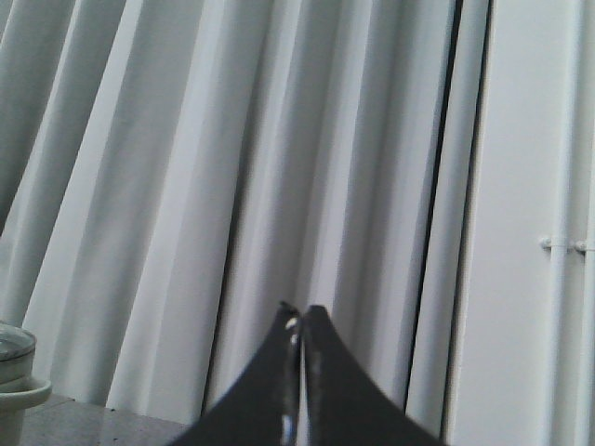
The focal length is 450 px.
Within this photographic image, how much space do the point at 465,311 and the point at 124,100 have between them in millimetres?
654

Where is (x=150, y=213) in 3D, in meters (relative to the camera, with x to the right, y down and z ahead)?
(-0.260, 0.000, 0.786)

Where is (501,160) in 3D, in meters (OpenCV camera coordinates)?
(0.314, -0.083, 0.717)

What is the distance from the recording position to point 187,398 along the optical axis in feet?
2.308

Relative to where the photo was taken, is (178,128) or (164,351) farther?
(178,128)

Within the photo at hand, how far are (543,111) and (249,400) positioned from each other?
0.768 m

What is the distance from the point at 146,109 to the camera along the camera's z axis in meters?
0.806

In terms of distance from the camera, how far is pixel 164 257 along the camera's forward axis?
73.3 cm

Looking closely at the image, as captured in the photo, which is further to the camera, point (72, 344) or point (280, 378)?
point (72, 344)

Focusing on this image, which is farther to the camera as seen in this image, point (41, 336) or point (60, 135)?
point (60, 135)

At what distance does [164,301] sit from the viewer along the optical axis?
2.357 feet

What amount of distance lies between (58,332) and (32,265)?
0.128 m

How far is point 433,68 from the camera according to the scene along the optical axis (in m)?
0.754

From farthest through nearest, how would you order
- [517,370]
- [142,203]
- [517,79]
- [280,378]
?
[142,203] > [517,79] > [517,370] > [280,378]

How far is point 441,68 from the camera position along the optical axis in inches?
29.64

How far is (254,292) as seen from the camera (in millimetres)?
720

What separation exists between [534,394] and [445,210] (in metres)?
0.292

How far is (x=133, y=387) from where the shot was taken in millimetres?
715

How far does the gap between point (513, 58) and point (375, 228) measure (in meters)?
0.351

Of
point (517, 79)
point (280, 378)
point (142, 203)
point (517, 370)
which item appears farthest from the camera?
point (142, 203)

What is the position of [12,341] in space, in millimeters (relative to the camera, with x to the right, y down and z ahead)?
(-258, 115, 411)

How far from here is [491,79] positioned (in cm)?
74.1

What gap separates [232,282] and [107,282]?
208 mm
